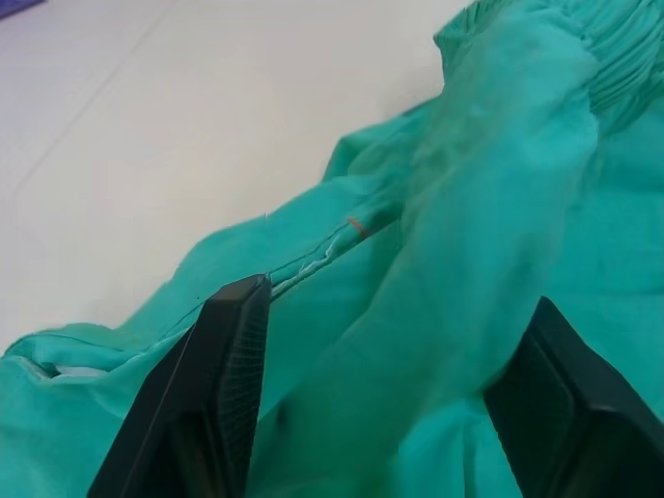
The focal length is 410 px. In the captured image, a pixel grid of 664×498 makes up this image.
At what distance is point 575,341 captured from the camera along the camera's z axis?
0.216 ft

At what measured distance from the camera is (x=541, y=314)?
0.226ft

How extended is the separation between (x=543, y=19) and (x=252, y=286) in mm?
85

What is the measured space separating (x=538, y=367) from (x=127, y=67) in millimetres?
370

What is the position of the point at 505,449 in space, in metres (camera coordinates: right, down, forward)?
(0.030, 0.035, 0.071)

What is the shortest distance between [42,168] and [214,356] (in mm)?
274

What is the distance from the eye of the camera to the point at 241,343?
0.240 feet

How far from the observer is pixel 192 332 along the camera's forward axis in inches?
2.83

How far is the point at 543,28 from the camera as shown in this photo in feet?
0.280

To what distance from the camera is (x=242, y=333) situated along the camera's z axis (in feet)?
0.243

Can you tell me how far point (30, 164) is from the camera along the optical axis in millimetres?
270

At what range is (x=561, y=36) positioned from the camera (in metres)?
0.085

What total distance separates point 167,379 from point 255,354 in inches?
0.78

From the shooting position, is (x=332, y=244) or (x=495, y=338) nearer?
(x=495, y=338)

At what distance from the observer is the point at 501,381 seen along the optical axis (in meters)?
0.071

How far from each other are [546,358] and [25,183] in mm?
307

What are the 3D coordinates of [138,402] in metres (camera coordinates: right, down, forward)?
(-0.030, 0.023, 0.062)

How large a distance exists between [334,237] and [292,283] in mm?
21

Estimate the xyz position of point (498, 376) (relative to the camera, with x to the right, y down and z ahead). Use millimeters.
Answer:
(29, 22, 70)
